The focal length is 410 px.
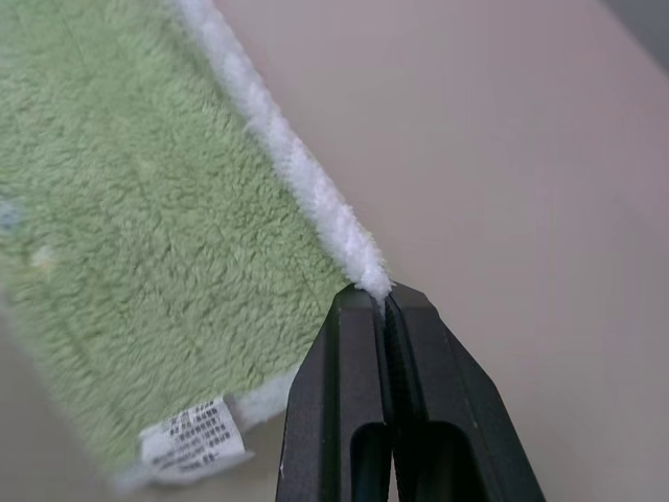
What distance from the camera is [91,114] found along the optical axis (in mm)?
114

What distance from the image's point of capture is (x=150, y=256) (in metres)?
0.106

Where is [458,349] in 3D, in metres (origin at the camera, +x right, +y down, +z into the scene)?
(0.023, 0.017, 0.072)

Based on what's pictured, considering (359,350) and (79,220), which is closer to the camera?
(359,350)

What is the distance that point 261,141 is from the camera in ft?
0.358

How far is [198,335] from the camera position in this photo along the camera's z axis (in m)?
0.104

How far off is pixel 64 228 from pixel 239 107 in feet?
0.184

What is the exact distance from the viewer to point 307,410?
6.2 centimetres

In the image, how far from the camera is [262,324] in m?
0.103

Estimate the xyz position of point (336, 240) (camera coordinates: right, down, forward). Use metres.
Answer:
(0.002, -0.002, 0.091)

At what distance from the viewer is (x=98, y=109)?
0.115m

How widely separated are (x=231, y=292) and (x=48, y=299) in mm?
47

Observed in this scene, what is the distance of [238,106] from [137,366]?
0.073m

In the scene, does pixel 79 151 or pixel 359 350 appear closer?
pixel 359 350

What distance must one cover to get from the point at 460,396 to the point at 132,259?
86mm

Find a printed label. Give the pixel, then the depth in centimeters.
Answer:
[194, 432], 9.7 centimeters

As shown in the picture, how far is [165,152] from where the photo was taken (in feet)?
0.367
